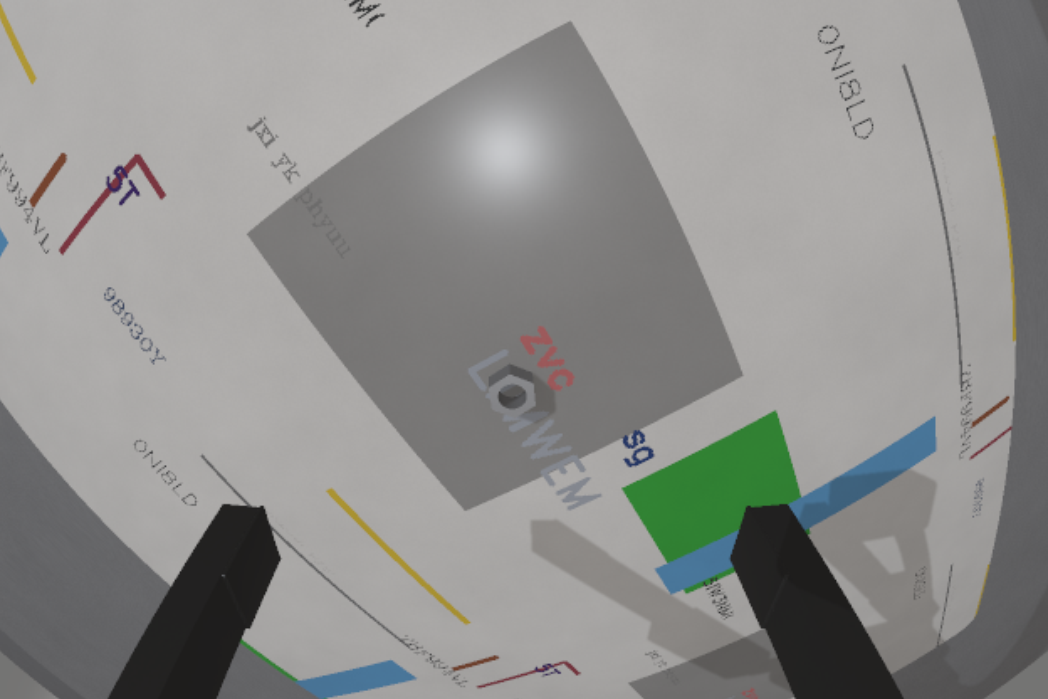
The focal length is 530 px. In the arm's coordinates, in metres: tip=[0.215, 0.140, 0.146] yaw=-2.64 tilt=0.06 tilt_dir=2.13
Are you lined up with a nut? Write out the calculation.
Nut: at (511, 402)
Spot straight below the gripper: (504, 379)
Offset right in the image ~ 0.002 m
Offset up in the image ~ -0.007 m
Image right, in the arm's axes = (cos(yaw), sin(yaw)) = (cos(-2.64), sin(-2.64)) = (-0.877, -0.481)
Image up, in the arm's axes = (-sin(yaw), cos(yaw)) = (0.481, -0.877)
Move = offset right * image right + offset up * image up = 0.002 * (-0.877, -0.481) + (-0.007) * (0.481, -0.877) = (-0.005, 0.005) m
New position = tip + move = (0.215, 0.140) + (-0.005, 0.005) = (0.210, 0.145) m
Length of the move = sqrt((-0.005)**2 + 0.005**2) = 0.007 m
Lined up (within 0.02 m)? 0.007 < 0.02, so yes
